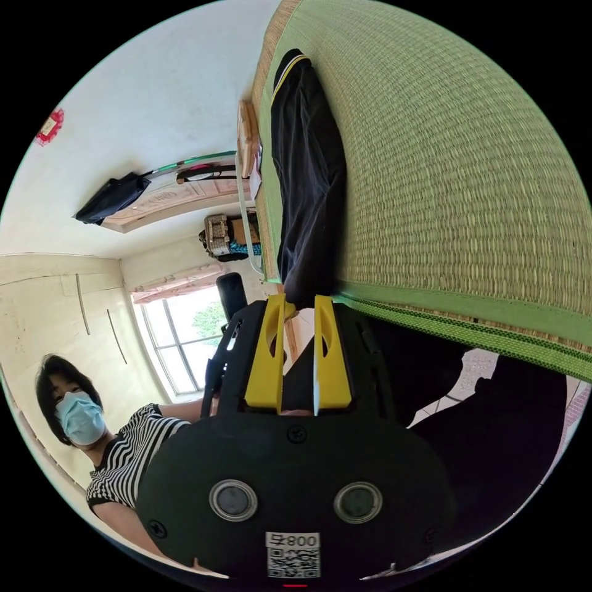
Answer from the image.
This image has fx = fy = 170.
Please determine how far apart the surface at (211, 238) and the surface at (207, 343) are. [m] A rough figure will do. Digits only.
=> 2.1
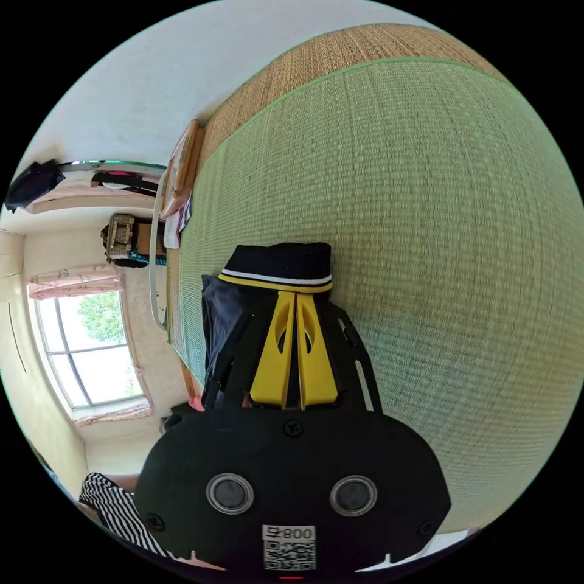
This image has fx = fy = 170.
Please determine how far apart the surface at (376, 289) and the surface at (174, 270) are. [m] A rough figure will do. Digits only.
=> 0.7
